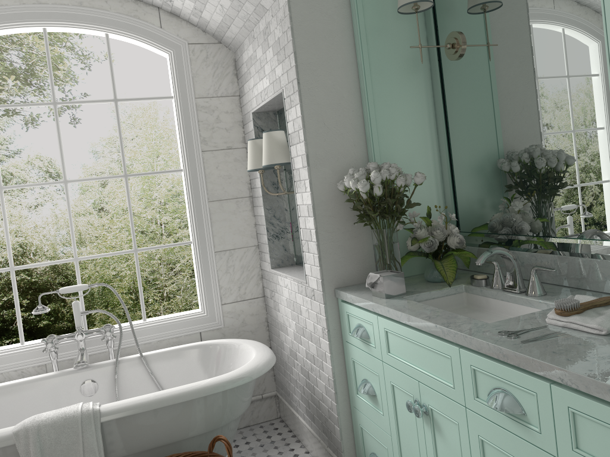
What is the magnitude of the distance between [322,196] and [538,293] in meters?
1.15

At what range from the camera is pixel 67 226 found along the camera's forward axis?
8136 mm

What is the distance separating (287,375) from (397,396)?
1448mm

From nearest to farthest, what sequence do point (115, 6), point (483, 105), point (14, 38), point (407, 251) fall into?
point (483, 105), point (407, 251), point (115, 6), point (14, 38)

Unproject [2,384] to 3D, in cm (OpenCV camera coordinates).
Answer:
(-178, 105, 311)

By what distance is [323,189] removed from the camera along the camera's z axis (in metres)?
2.80

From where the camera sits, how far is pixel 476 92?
2.65 meters

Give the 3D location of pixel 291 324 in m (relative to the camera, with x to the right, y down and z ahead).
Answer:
(-0.09, 0.76, 3.39)

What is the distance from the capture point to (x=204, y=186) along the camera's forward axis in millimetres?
3782

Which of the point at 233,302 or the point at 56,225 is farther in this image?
the point at 56,225

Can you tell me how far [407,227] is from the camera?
114 inches

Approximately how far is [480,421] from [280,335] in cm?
204

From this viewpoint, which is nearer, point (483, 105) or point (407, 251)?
point (483, 105)

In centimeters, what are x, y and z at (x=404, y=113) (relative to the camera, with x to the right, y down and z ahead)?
(55, -51, 291)

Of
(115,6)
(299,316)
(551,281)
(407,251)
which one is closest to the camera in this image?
(551,281)

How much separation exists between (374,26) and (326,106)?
1.70 ft

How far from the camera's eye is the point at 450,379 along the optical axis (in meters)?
1.92

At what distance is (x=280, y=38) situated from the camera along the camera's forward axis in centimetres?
290

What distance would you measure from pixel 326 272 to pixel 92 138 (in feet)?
21.7

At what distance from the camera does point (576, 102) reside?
82.8 inches

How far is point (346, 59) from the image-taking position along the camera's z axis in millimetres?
2852

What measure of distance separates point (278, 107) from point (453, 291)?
1709 mm

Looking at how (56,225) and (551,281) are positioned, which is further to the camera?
(56,225)
